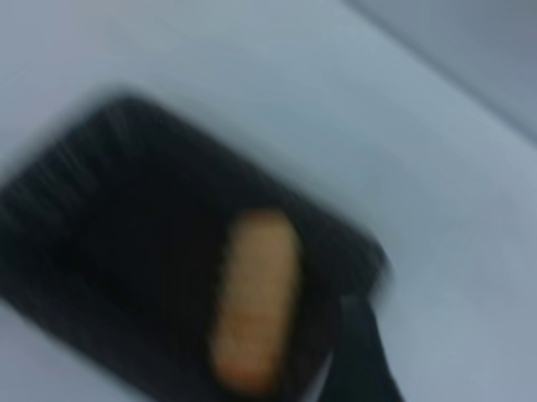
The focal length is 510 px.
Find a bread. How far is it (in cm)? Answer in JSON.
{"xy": [262, 275], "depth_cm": 38.8}
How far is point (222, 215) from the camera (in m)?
0.482
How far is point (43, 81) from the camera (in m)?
0.515
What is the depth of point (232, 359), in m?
0.389
